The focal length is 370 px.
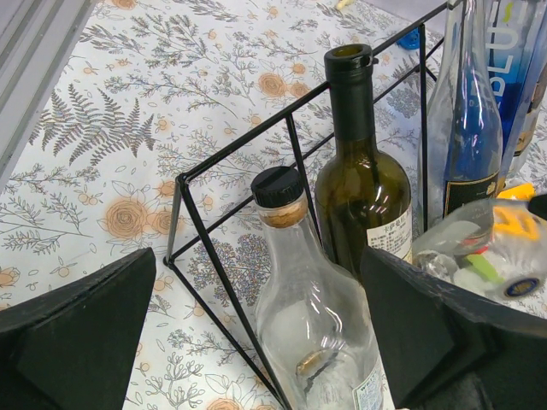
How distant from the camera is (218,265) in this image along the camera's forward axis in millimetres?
224

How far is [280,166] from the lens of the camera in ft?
0.691

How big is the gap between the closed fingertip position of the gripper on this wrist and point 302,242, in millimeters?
75

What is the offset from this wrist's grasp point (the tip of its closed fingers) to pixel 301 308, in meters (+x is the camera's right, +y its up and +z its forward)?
(0.024, -0.049, 0.096)

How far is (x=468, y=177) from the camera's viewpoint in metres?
0.379

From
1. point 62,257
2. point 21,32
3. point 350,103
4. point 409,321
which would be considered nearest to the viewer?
point 409,321

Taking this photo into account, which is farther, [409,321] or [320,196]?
[320,196]

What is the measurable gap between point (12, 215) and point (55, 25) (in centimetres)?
26.3

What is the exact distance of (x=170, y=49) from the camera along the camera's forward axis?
1.549 feet

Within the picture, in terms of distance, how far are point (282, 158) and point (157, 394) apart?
29.4cm

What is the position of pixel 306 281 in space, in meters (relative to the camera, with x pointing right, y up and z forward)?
(0.021, -0.050, 0.239)

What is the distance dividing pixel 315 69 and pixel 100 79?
0.964ft

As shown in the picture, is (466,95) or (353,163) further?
(466,95)

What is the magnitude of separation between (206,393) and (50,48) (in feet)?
1.427

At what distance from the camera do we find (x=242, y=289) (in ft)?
1.284

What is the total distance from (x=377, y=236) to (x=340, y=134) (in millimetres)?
79

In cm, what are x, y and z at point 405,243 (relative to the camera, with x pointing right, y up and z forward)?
(10.4, -3.0, 29.0)

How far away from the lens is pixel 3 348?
0.197 feet

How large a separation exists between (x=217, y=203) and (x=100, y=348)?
323 mm

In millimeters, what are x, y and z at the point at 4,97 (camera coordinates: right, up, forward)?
(-303, 121, 403)

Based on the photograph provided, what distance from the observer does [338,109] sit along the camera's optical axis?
0.243 m

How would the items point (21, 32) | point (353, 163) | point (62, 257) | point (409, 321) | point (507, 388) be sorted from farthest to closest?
point (21, 32), point (62, 257), point (353, 163), point (409, 321), point (507, 388)

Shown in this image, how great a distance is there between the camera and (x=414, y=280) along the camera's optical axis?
0.104 m

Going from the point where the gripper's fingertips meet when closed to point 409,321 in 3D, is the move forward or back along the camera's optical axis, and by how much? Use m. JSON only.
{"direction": "back", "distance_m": 0.047}

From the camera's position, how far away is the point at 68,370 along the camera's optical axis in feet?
0.265

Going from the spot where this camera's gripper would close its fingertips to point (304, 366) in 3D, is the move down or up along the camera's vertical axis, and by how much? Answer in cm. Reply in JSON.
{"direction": "down", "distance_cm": 9.2}

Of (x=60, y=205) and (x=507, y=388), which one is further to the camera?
(x=60, y=205)
